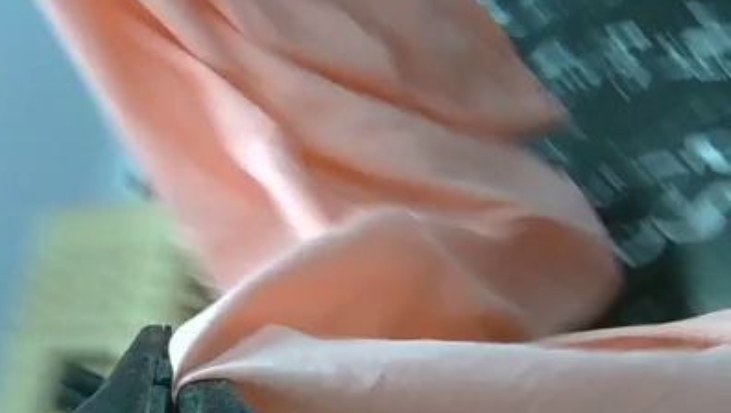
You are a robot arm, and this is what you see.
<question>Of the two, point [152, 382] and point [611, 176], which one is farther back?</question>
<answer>point [611, 176]</answer>
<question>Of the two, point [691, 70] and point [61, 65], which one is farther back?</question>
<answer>point [61, 65]</answer>
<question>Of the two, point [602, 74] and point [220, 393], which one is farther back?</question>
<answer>point [602, 74]</answer>
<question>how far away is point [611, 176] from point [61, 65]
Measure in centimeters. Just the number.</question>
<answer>65.7</answer>
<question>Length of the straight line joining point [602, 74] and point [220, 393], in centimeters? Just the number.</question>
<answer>57.9</answer>
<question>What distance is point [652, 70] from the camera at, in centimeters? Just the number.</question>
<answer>62.1</answer>
